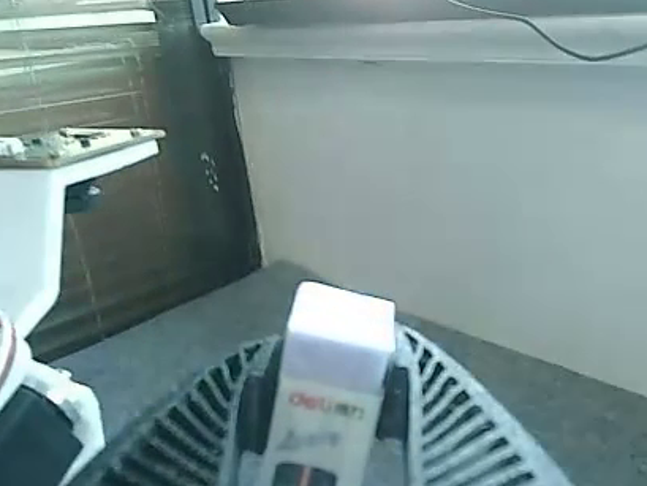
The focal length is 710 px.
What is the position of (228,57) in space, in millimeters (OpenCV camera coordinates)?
(-104, -203, 781)

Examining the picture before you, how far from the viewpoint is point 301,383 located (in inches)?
4.39

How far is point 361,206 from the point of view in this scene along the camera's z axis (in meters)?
0.685

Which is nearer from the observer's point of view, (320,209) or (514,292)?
(514,292)

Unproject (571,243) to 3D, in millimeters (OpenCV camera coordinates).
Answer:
(183, 0, 517)

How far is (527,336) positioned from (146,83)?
46.9cm

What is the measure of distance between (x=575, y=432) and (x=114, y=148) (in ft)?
1.302

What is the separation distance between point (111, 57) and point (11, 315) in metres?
0.617

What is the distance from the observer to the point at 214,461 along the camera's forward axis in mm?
95

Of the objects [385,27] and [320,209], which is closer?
[385,27]

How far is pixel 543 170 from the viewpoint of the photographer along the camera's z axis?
0.516m

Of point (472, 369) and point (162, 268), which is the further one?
point (162, 268)

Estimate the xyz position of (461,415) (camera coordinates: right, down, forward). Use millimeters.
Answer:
(20, 25, 102)

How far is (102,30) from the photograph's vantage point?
72.6 centimetres

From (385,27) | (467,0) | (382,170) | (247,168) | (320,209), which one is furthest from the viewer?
(247,168)

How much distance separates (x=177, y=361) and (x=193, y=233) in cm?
20.9

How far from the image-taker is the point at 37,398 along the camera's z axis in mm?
165

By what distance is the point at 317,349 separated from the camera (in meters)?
0.110

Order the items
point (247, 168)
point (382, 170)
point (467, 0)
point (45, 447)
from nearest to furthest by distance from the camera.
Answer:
point (45, 447) < point (467, 0) < point (382, 170) < point (247, 168)

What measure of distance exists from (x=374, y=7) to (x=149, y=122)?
1.084ft

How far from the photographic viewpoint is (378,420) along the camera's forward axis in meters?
0.114

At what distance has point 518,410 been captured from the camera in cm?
51.1

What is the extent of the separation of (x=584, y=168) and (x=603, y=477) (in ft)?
0.666
